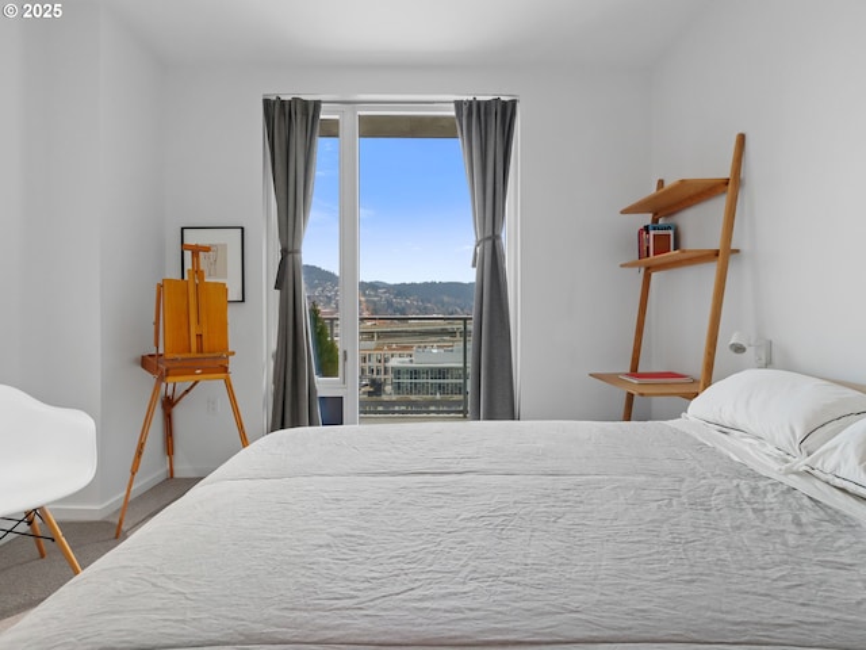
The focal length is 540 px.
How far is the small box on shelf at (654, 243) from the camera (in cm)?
316.8
